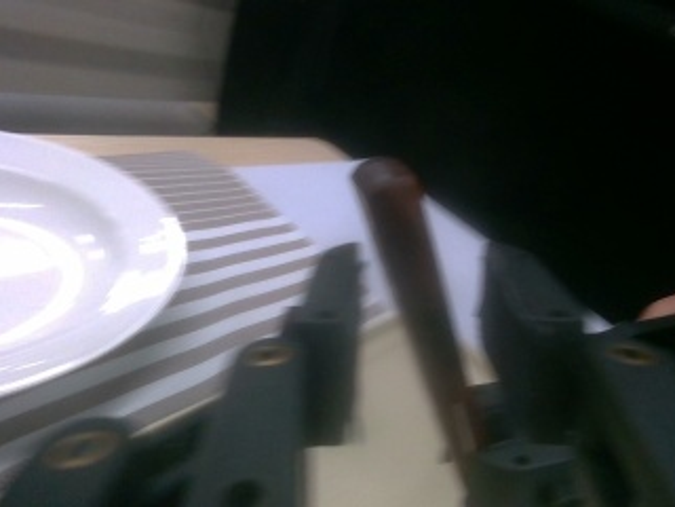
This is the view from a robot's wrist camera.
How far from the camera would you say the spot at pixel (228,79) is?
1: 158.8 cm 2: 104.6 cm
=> 1
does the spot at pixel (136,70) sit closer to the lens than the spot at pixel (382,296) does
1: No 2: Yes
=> 1
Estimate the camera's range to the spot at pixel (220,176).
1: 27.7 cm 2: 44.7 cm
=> 2
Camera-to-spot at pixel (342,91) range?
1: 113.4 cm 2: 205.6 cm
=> 1
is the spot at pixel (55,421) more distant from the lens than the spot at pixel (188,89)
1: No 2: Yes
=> 1
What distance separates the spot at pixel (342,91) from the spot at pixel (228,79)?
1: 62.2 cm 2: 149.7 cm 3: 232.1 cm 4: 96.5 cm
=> 1
